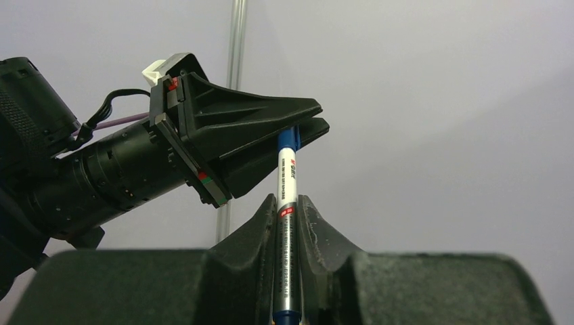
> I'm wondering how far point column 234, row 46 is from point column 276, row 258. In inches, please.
34.6
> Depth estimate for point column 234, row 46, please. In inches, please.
34.7
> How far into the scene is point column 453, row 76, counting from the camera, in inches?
24.5
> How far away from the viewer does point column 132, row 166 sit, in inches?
7.8
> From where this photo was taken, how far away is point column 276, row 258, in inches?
4.5
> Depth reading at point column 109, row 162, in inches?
7.8
